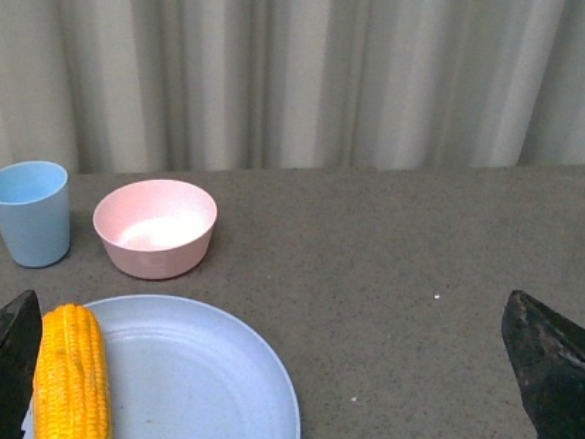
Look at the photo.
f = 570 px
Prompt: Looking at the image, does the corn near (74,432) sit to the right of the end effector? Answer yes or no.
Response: no

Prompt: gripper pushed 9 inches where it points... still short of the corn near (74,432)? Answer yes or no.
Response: no

